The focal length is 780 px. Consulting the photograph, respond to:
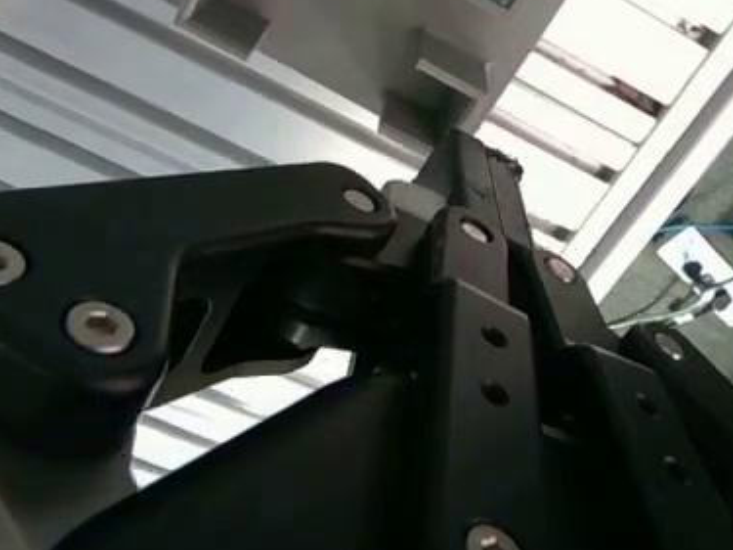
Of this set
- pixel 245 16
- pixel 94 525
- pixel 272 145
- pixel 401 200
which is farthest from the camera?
pixel 272 145

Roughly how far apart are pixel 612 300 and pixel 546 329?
4.431ft

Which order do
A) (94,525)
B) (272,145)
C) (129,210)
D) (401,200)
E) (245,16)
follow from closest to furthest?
(94,525)
(129,210)
(401,200)
(245,16)
(272,145)

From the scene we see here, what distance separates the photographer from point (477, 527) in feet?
0.225

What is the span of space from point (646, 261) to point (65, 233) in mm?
1364

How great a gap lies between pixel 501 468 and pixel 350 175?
58 mm

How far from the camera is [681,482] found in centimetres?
8.5

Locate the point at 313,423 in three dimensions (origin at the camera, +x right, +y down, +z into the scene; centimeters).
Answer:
(-0.5, 1.5, 8.3)

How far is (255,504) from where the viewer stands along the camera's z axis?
0.071m

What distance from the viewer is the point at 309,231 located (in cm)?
10.4

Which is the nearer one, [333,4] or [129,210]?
[129,210]

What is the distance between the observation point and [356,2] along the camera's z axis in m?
0.333

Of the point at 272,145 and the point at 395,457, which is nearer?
the point at 395,457

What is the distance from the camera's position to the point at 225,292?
0.333 feet

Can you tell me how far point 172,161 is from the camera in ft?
1.295

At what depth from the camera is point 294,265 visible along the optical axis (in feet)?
0.356

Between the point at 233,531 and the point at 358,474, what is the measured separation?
0.050 feet

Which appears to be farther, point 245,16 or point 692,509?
point 245,16

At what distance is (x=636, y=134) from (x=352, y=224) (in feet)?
0.960

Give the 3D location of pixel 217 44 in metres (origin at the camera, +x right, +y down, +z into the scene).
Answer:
(-0.060, -0.093, 0.311)

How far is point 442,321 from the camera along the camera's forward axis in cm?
9.5

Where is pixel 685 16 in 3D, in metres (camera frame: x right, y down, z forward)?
(0.143, -0.116, 0.330)

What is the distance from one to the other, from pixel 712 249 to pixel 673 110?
1.044 m
